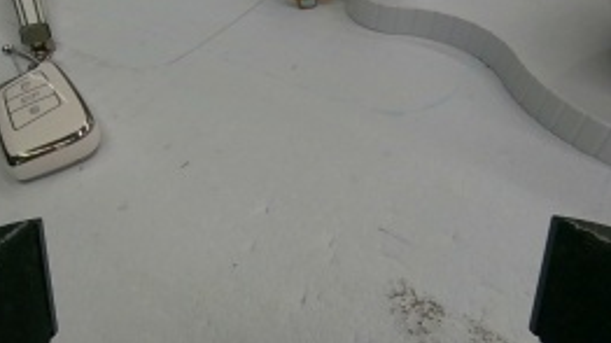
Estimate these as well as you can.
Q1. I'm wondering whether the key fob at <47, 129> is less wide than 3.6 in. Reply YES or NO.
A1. YES.

